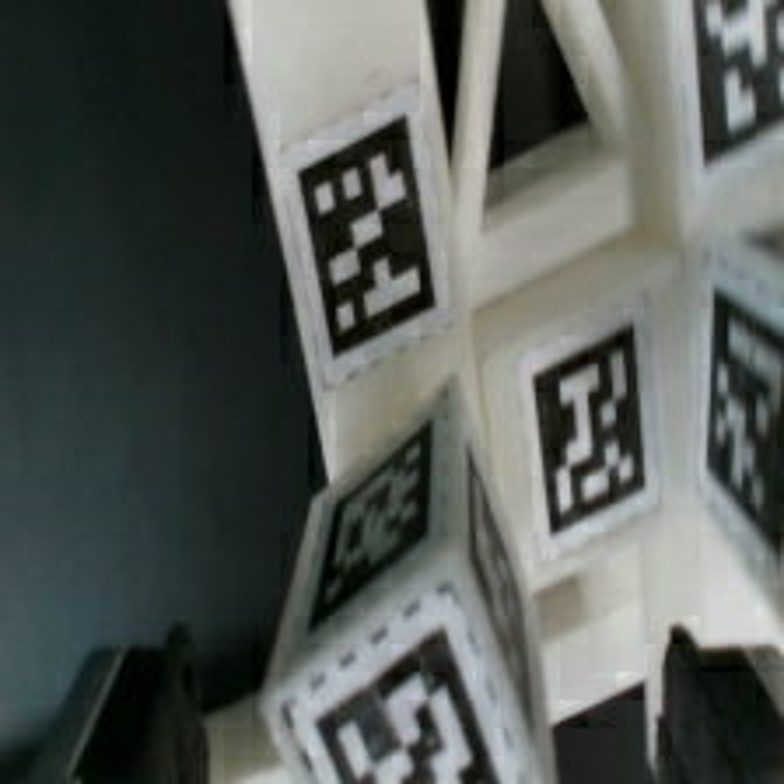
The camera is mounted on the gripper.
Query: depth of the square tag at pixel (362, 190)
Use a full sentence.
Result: The scene depth at the square tag at pixel (362, 190) is 9.8 centimeters.
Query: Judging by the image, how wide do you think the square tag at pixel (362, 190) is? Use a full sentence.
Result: The estimated width of the square tag at pixel (362, 190) is 2.6 centimeters.
